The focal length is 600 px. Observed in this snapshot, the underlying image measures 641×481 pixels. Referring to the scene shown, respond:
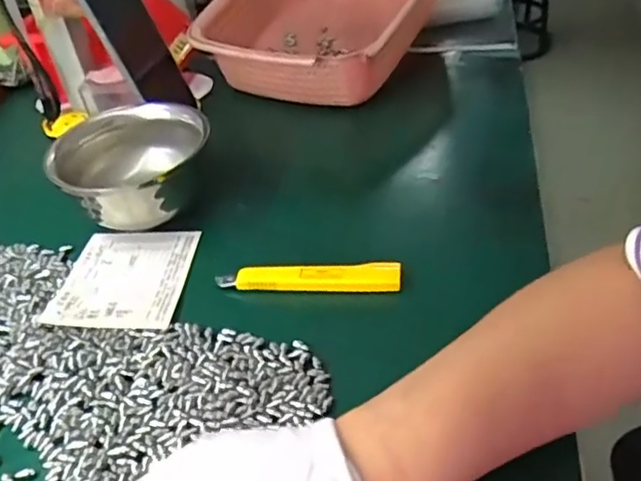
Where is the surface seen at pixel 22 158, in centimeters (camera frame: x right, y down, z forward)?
(-36.5, -9.9, 73.9)

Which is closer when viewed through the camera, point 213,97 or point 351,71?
point 351,71

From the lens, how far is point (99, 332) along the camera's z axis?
0.40 meters

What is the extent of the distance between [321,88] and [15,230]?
0.42 meters

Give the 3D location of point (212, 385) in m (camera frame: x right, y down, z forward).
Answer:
(-0.065, 0.087, 0.356)

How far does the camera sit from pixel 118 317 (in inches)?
16.10

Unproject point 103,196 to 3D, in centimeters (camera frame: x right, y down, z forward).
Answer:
(-15.7, -3.1, 43.7)

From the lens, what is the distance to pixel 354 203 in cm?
48.3

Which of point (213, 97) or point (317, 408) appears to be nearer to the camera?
point (317, 408)

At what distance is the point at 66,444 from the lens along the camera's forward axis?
0.33 m

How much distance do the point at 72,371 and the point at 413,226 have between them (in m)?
0.26

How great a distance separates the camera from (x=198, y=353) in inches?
14.95

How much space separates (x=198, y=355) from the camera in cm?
37.9

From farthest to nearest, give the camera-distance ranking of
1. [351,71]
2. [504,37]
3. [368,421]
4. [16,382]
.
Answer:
[504,37]
[351,71]
[16,382]
[368,421]

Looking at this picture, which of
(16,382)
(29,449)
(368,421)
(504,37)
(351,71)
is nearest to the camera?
(368,421)

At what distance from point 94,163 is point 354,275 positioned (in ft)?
0.76

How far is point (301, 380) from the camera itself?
355 mm

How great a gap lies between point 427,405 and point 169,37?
0.60 meters

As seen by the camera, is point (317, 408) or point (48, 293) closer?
point (317, 408)

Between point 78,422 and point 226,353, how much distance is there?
9.5cm

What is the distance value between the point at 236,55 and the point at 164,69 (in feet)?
0.25

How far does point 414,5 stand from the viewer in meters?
0.65

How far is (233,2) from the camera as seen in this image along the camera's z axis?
82.7 centimetres
